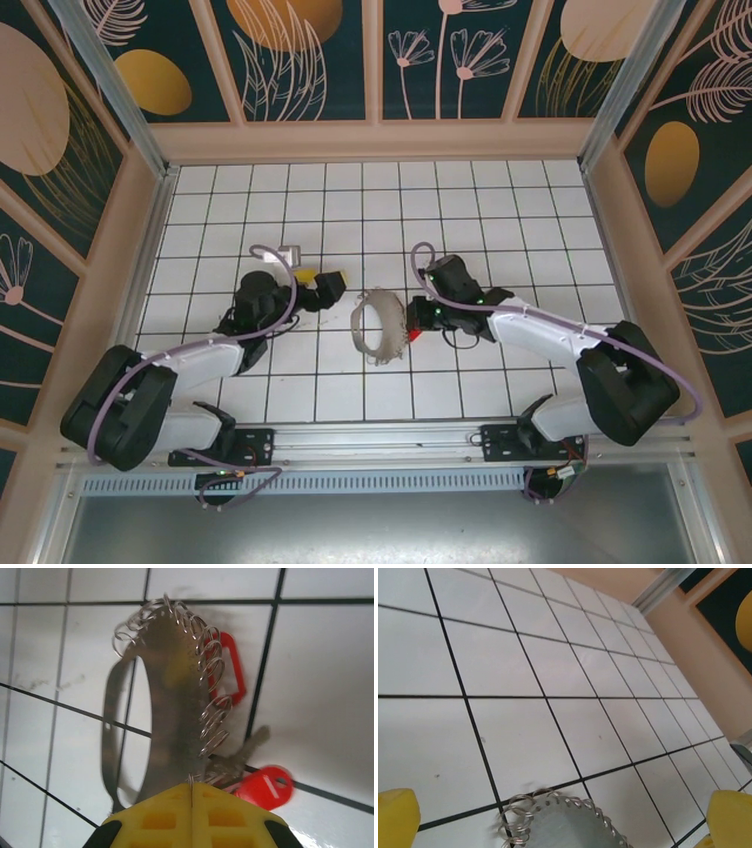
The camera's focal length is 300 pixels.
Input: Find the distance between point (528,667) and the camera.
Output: 350 millimeters
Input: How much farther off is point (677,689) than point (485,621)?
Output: 289 millimeters
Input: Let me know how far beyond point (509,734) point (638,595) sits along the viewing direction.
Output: 547 millimeters
